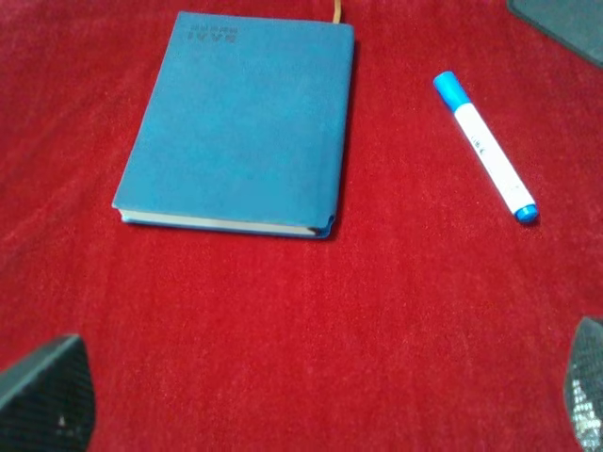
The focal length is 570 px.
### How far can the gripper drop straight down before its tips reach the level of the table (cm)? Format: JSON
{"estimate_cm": 21.8}

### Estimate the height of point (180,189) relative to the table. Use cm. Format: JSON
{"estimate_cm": 1.6}

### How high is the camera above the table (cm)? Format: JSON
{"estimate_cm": 33.9}

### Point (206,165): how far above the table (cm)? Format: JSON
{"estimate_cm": 1.7}

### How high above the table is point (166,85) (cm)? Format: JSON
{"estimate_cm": 1.6}

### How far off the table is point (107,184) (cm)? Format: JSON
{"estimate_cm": 0.0}

